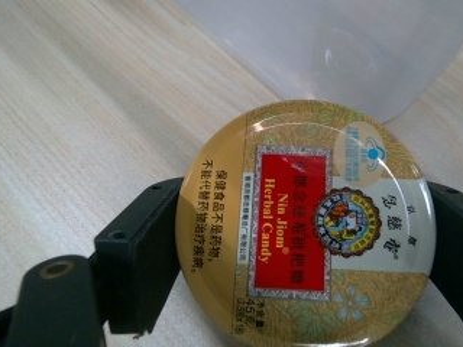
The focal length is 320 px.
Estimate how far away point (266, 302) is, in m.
0.07
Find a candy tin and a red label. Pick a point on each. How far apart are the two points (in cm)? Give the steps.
Candy tin: pixel (307, 229), depth ≈ 7.3 cm
Red label: pixel (290, 256), depth ≈ 7.1 cm
Gap in the image plane ≈ 0.7 cm
Depth gap = 7.3 - 7.1 = 0.2 cm
Total distance = √(gap in the image plane² + depth gap²) = √(0.7² + 0.2²) = 0.7 cm
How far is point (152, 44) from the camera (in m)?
0.13
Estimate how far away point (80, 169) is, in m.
0.12
